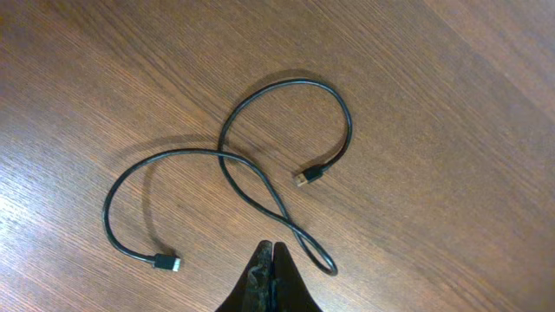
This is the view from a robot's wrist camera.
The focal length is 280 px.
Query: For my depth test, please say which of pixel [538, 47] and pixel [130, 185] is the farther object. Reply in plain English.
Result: Between pixel [538, 47] and pixel [130, 185], the more distant from the lens is pixel [538, 47].
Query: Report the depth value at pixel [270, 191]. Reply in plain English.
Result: From where the picture was taken, pixel [270, 191] is about 310 mm away.
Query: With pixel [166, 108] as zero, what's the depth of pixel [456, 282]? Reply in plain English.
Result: Relative to the camera, pixel [456, 282] is deeper than pixel [166, 108] by 66 mm.
